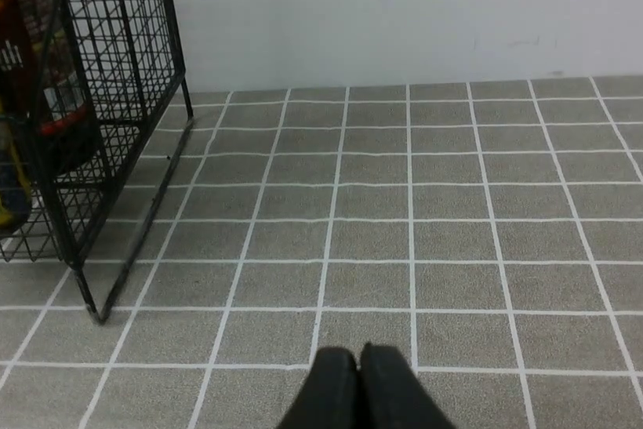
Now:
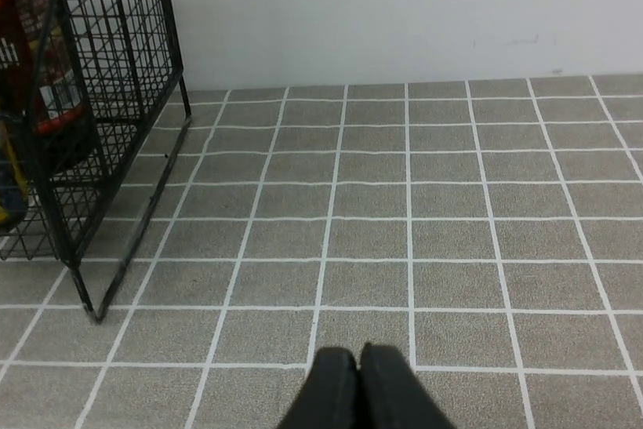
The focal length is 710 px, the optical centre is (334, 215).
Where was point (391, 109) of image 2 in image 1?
[393, 111]
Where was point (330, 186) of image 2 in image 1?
[332, 187]
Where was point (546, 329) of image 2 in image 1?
[547, 330]
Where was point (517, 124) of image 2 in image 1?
[518, 125]
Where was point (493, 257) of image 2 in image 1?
[495, 258]
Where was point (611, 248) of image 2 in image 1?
[612, 249]
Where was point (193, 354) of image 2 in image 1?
[195, 355]
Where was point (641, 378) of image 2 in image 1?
[641, 379]
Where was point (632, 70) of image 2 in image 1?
[633, 71]
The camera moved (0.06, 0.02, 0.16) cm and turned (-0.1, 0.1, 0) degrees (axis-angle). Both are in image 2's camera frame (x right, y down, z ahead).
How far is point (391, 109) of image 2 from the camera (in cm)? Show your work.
Match in image 1: (393, 111)
Lens distortion: small
Without the rotation = (393, 111) rotated by (0.1, -0.1, 0) degrees = (392, 110)
Parallax in x = 392 - 391 = 1 px, too small to triangulate
Estimated depth ≈ 54.9 cm
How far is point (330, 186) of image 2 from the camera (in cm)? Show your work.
Match in image 1: (332, 187)
Lens distortion: small
Without the rotation = (332, 187) rotated by (0.1, -0.1, 0) degrees = (331, 186)
Parallax in x = 331 - 330 = 1 px, too small to triangulate
Estimated depth ≈ 46.5 cm
